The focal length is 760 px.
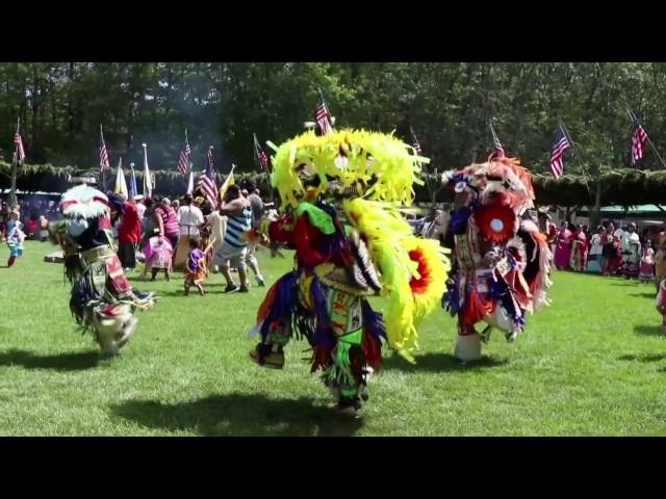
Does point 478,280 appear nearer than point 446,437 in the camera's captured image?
No

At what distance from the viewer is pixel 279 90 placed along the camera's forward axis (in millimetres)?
44625

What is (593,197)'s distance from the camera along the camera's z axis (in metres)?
26.7

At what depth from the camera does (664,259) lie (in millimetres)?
8211

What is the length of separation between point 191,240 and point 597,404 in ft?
31.9

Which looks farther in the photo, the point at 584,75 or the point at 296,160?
the point at 584,75

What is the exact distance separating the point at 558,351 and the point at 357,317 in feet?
12.2

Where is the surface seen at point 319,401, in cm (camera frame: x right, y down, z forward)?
(-10, 121, 603)

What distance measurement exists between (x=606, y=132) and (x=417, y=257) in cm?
4012

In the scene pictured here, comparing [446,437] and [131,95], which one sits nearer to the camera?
[446,437]

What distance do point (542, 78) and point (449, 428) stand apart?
41.0m

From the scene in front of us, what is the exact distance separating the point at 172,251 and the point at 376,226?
1013cm

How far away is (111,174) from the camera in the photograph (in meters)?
35.3

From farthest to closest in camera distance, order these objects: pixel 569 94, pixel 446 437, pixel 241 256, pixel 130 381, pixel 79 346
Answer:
1. pixel 569 94
2. pixel 241 256
3. pixel 79 346
4. pixel 130 381
5. pixel 446 437

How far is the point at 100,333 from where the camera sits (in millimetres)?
7078

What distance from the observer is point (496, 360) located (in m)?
7.71

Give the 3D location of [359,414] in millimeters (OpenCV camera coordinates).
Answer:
(197, 1222, 5633)

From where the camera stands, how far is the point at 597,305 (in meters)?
12.7

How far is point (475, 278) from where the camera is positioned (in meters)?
7.35

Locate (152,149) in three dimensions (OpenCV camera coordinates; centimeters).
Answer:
(-1117, -622, 4706)

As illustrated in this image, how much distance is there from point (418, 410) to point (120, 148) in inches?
1819

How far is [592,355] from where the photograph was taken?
811cm

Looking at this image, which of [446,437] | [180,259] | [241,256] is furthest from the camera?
[180,259]
